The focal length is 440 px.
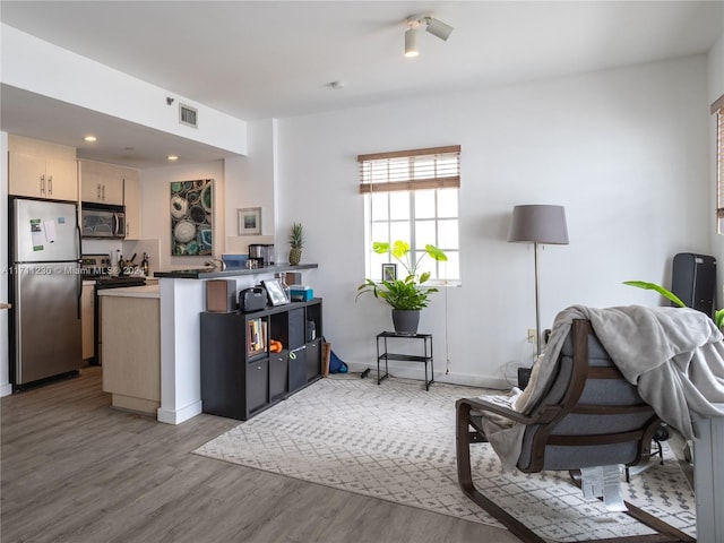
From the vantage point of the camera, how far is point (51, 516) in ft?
6.81

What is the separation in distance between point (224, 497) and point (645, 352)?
2.03 metres

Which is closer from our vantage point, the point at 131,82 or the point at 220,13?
the point at 220,13

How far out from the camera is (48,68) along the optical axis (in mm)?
3018

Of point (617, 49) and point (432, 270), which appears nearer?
point (617, 49)

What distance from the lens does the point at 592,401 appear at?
1.67 metres

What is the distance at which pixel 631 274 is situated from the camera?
11.9ft

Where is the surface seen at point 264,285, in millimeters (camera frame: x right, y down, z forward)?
(-821, 119, 3688)

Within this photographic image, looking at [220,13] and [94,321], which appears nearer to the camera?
[220,13]

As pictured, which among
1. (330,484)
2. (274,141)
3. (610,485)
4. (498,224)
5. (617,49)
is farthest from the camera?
(274,141)

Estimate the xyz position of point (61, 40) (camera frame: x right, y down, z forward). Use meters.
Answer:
(-2.04, -1.57, 2.98)

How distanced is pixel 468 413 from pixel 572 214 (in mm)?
2397

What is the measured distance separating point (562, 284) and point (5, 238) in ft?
16.5

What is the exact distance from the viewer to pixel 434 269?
4.39m

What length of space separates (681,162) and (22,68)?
15.8ft

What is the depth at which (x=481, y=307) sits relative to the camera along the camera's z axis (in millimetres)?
4102

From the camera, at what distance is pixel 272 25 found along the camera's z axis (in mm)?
2861

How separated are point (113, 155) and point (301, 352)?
3178 mm

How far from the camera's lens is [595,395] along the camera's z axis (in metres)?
1.67

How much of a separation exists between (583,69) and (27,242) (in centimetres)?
519

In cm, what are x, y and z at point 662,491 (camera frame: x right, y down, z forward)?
(153, 112, 224)

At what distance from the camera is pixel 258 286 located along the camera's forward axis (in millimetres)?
3619

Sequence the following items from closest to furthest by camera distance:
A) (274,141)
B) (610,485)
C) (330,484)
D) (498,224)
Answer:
(610,485) < (330,484) < (498,224) < (274,141)
